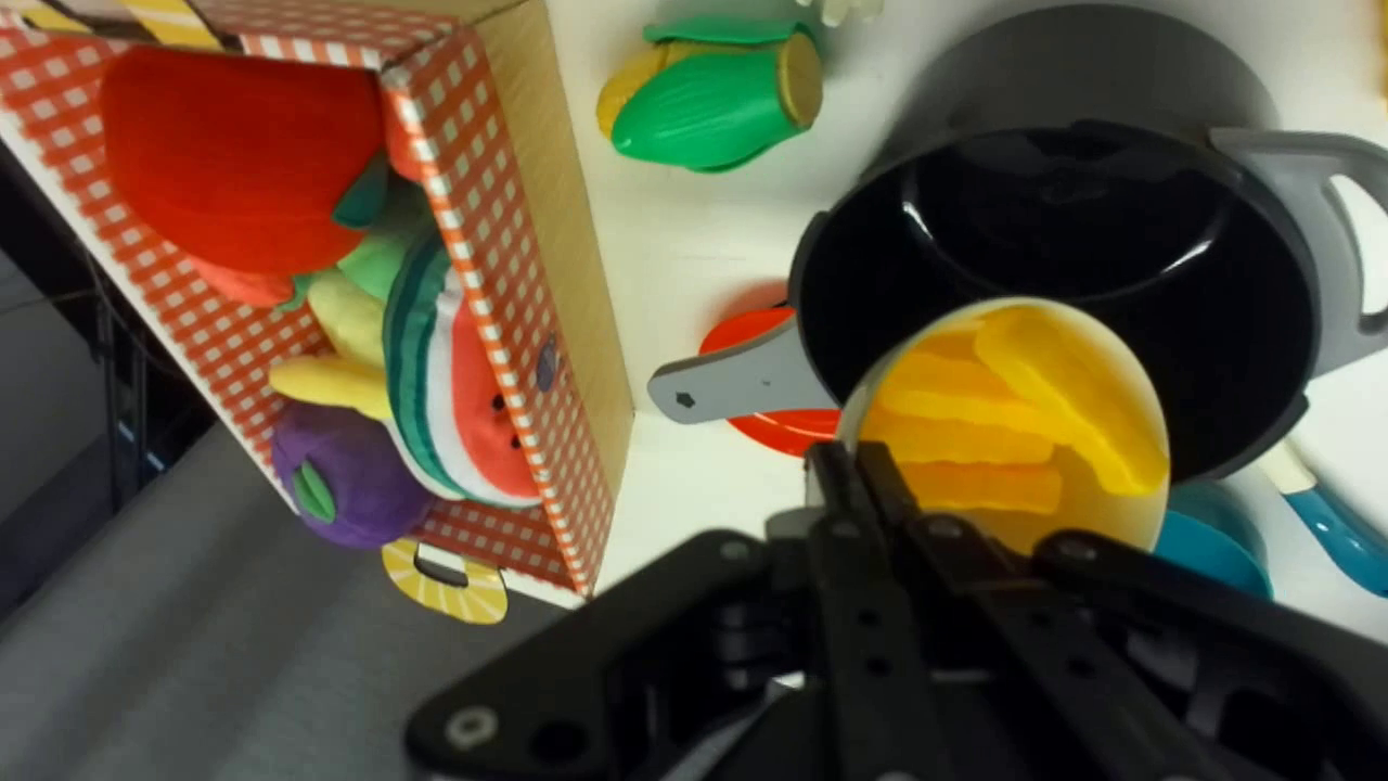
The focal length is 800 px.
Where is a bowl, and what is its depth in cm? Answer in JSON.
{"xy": [1113, 510], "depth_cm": 17.9}
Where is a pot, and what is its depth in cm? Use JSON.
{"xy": [1072, 217], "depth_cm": 24.6}
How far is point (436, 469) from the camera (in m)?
0.307
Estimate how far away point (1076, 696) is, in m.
0.083
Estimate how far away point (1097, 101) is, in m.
0.163
